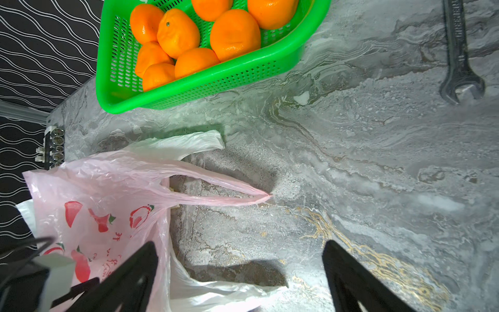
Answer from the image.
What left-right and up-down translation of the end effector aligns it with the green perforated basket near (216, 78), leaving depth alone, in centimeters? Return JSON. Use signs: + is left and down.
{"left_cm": 3.3, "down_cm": -6.9}

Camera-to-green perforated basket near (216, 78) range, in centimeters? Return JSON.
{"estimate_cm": 21.0}

